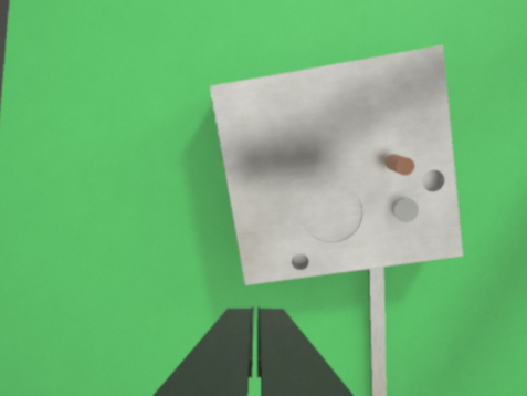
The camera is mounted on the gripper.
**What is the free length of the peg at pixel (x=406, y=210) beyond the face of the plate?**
0.8 centimetres

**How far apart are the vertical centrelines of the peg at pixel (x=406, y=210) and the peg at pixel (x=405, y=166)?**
3.8 centimetres

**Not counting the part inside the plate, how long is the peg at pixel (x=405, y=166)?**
3.1 centimetres

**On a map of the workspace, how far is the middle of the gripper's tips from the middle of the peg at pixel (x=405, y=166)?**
9.9 centimetres

